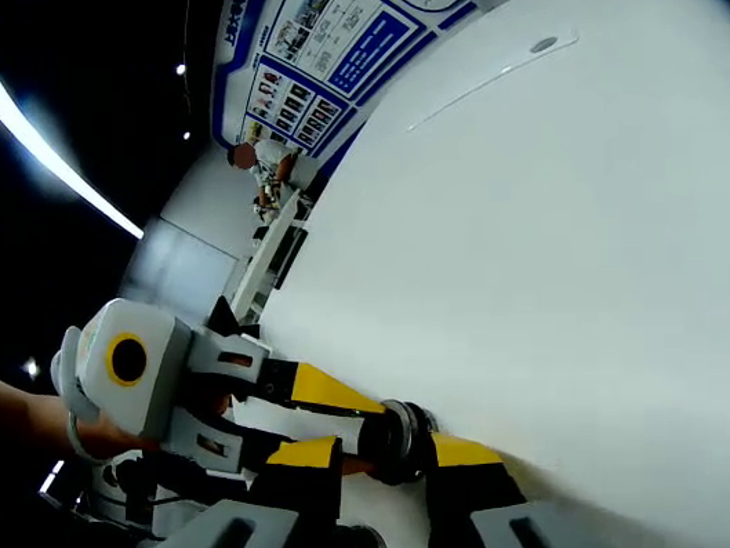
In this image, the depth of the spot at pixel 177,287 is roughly 358.7 centimeters.
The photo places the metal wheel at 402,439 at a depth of 11.2 centimeters.
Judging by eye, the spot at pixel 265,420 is 33.6 centimeters from the camera.
